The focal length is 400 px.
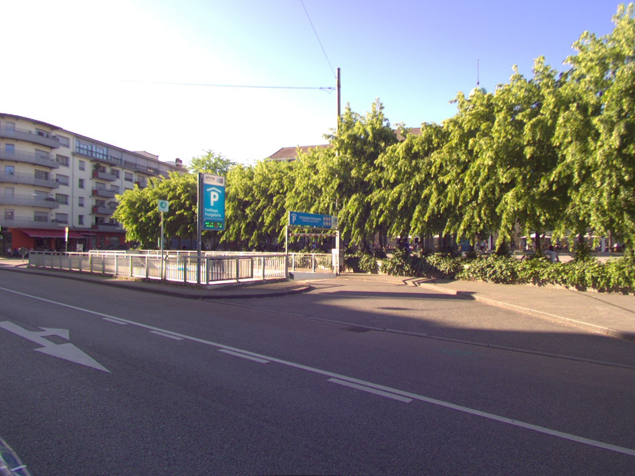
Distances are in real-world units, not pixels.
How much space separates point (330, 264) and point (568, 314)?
1472cm

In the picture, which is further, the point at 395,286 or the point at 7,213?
the point at 7,213

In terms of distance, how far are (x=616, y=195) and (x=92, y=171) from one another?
6883 centimetres

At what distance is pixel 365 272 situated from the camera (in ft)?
67.7

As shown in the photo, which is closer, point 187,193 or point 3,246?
point 187,193

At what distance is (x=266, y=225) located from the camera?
26064mm

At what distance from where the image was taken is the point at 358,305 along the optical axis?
35.4ft

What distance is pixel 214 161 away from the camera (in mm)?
55729

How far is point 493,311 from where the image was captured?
9.58m

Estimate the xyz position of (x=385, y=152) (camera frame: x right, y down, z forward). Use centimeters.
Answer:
(322, -395, 1884)

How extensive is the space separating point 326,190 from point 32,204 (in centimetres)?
4948

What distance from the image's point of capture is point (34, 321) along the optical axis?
7.66 m

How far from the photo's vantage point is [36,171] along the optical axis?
53255mm

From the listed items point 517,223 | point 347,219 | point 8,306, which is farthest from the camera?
point 347,219

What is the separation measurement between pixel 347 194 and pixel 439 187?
5013 millimetres

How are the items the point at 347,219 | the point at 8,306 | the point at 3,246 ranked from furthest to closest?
the point at 3,246
the point at 347,219
the point at 8,306

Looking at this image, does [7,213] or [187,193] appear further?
[7,213]

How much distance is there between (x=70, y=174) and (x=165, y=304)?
195 ft

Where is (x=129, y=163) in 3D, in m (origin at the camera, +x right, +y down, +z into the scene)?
(-34.34, -13.23, 70.66)

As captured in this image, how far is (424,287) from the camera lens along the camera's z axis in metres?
14.8

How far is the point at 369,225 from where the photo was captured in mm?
18963

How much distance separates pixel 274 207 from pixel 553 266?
17174 mm

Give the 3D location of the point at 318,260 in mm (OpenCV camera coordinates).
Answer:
(59, 1347, 23934)
